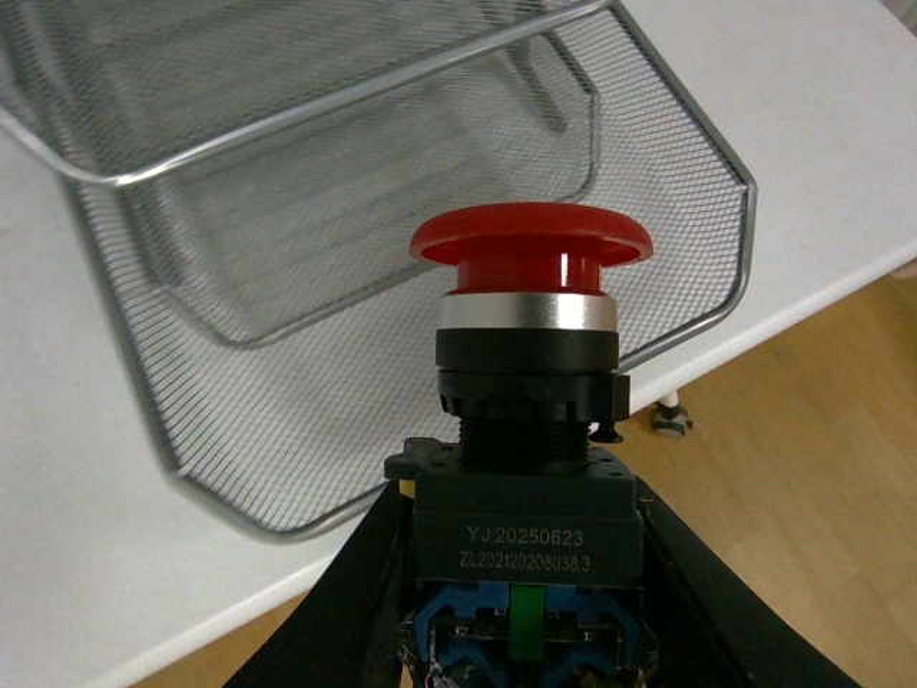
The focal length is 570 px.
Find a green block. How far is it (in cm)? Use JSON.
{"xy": [526, 598], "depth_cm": 7.7}
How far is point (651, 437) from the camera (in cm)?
105.8
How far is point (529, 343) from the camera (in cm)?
7.9
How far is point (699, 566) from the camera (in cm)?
7.5
